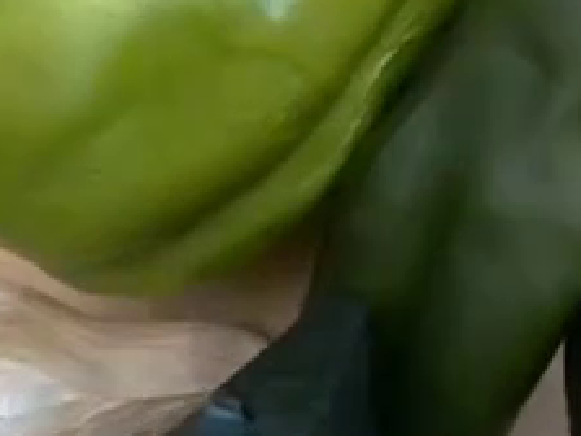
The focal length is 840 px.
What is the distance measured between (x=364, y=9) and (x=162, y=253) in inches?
1.68

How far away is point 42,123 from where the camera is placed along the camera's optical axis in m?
0.10

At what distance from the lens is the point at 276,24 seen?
9.9 centimetres

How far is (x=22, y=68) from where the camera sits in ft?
0.34

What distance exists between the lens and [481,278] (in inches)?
3.71

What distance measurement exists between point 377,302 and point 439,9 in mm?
38

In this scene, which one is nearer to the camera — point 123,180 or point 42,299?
point 123,180

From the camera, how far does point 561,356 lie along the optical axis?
0.406ft

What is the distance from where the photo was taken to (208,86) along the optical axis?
10.2 centimetres

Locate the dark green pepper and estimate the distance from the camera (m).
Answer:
[509,138], 0.094 m

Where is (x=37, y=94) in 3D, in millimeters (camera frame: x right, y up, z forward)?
(-29, 14, 102)

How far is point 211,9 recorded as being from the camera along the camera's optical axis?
9.9 centimetres

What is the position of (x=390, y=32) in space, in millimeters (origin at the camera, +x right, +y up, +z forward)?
(13, 23, 105)

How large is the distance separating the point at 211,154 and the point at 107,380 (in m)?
0.05

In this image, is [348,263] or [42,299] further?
[42,299]

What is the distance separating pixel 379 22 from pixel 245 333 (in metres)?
0.06

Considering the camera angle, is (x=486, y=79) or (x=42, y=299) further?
(x=42, y=299)

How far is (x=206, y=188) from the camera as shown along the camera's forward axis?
0.351 ft
